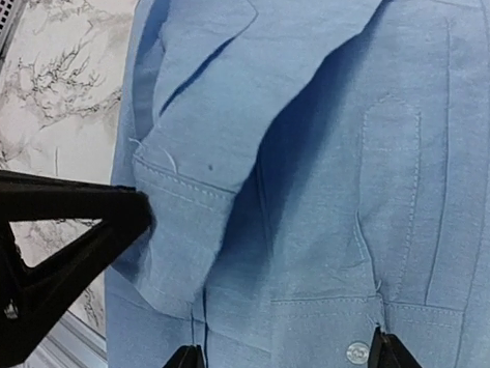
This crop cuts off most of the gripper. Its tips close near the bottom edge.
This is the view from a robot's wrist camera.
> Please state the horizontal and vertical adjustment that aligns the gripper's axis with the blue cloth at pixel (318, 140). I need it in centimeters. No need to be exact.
right 2 cm, up 3 cm
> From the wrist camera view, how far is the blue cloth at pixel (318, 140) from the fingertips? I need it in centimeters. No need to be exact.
12 cm
